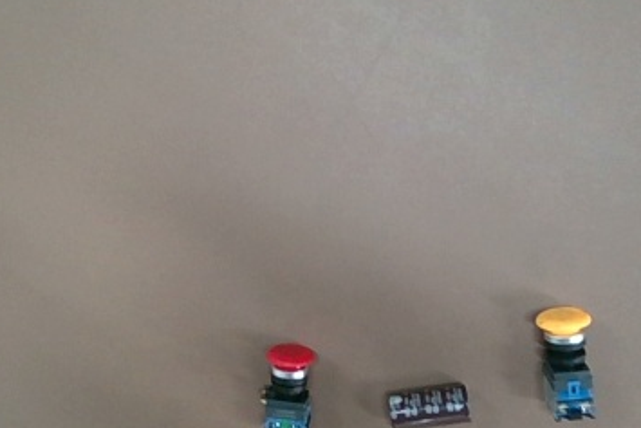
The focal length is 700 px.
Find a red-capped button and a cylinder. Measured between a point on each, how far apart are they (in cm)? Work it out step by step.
Red-capped button: pixel (287, 396), depth ≈ 55.0 cm
Cylinder: pixel (428, 405), depth ≈ 54.0 cm
Difference across the image ≈ 10.9 cm
Depth difference = 55.0 - 54.0 = 1.0 cm
Total distance = √(difference across the image² + depth difference²) = √(10.9² + 1.0²) = 10.9 cm
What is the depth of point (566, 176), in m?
0.527
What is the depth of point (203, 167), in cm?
56.2
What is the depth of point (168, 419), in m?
0.598
